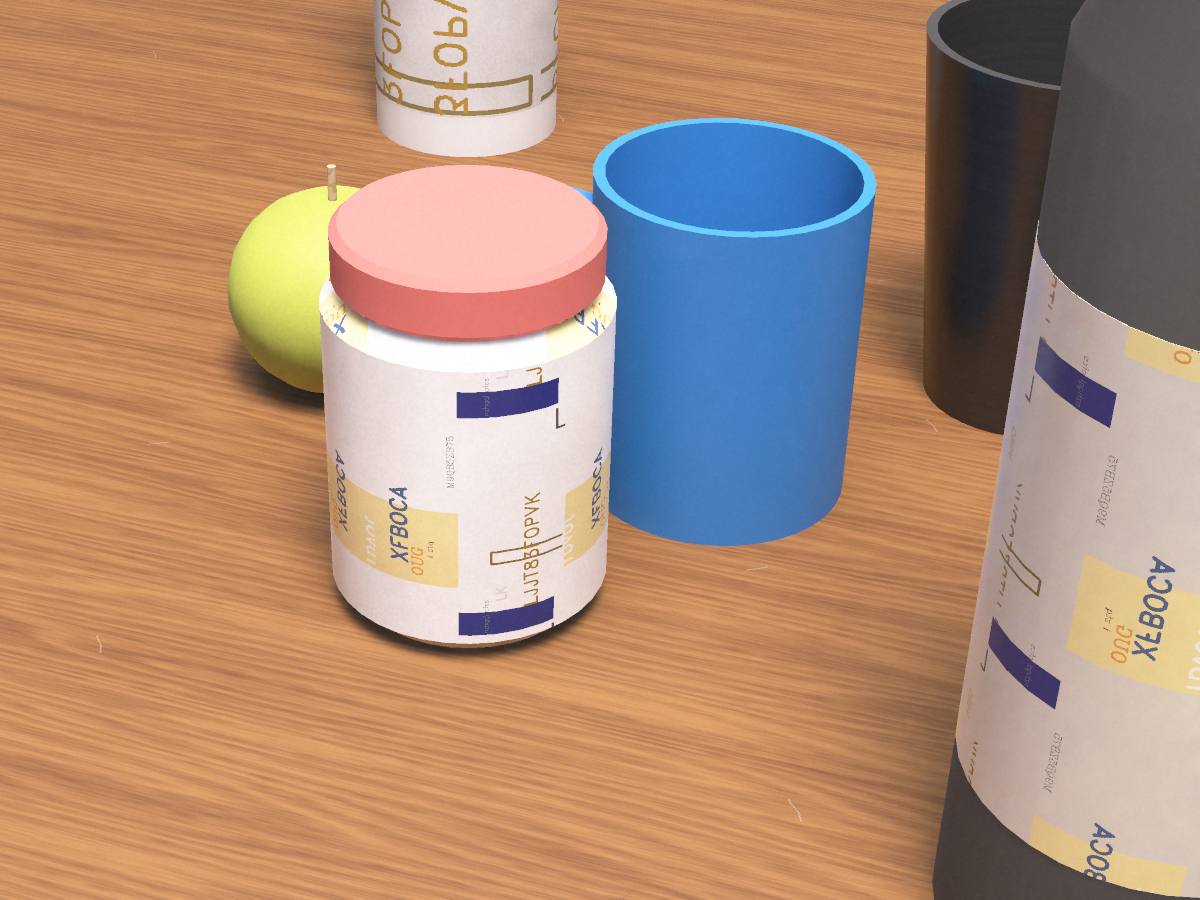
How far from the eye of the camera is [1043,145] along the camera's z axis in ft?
1.69

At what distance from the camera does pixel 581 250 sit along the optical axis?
443mm

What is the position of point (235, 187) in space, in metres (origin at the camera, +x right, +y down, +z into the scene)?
(-0.127, -0.091, 0.697)

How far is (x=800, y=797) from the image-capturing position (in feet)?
1.45

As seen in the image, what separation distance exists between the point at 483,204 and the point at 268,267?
4.32 inches

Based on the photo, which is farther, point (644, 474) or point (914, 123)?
point (914, 123)

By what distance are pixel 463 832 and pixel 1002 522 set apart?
141 mm

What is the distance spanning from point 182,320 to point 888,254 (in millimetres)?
232

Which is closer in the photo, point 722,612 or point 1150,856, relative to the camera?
point 1150,856

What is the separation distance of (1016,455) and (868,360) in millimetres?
257

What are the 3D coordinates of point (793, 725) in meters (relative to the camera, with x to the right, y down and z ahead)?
(0.045, 0.064, 0.463)

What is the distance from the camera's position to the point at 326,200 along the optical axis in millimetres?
560

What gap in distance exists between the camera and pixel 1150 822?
0.36 metres

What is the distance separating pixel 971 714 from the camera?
1.263 feet

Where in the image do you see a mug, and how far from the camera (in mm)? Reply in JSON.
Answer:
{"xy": [732, 324], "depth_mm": 488}

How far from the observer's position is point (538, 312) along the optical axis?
43.6 cm

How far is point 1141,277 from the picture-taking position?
311 mm

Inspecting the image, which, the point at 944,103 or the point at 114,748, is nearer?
the point at 114,748
